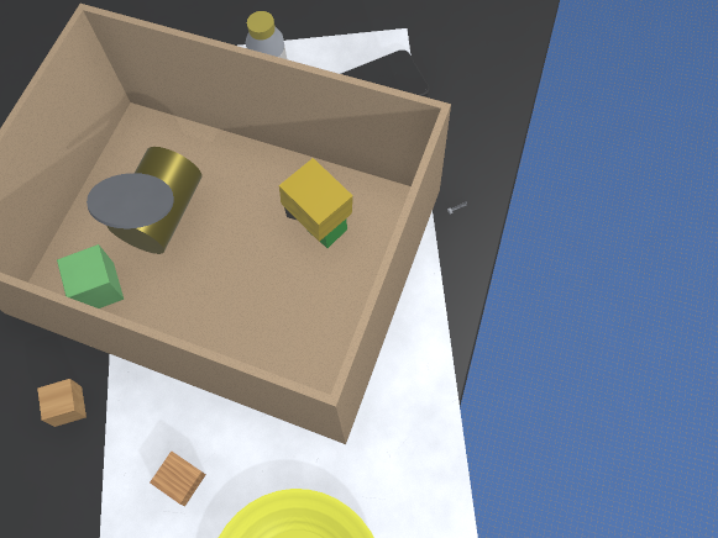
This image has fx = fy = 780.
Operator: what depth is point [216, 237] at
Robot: 0.863m
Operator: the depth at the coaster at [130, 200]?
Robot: 0.768m
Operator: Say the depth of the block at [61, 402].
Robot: 0.765m
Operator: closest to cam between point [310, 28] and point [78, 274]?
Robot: point [78, 274]
